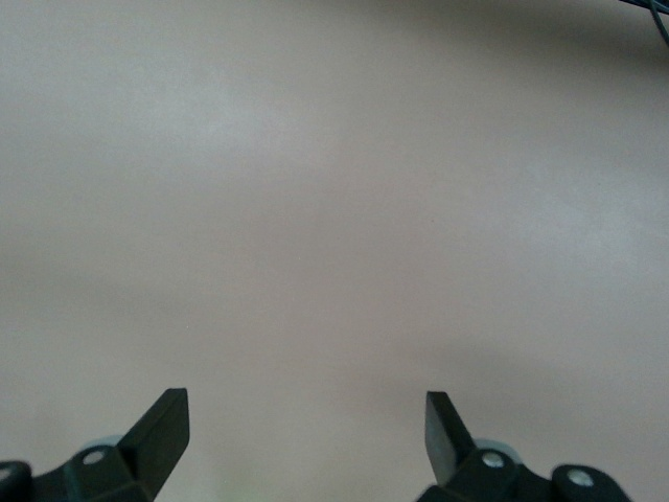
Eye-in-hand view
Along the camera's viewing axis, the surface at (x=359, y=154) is 59.5 cm out.
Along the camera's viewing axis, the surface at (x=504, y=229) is 59.6 cm out.
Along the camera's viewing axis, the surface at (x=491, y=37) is 57.2 cm out.
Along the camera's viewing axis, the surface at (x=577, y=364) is 61.0 cm out.
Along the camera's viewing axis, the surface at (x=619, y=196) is 58.5 cm out.
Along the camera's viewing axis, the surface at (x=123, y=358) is 63.8 cm out.
